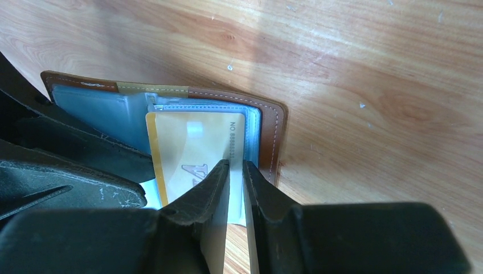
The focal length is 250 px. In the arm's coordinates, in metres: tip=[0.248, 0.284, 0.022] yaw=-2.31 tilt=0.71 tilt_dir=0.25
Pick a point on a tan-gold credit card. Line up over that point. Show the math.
Tan-gold credit card: at (195, 138)
Spot straight below the gripper: (241, 155)
Offset right in the picture ~ -0.015 m
Offset up in the picture ~ 0.020 m
Picture right, in the arm's axes = (cos(yaw), sin(yaw)) = (cos(-2.31), sin(-2.31)) = (-0.674, -0.739)
Picture up, in the arm's axes = (-sin(yaw), cos(yaw)) = (0.739, -0.674)
Move = offset right * picture right + offset up * picture up = -0.015 * (-0.674, -0.739) + 0.020 * (0.739, -0.674) = (0.025, -0.002) m
Goal = tip + move = (0.248, 0.284) + (0.025, -0.002) = (0.273, 0.282) m
Distance to move = sqrt(0.025**2 + (-0.002)**2) = 0.025 m
Lined up before moving (within 0.02 m)? 0.025 >= 0.02, so no
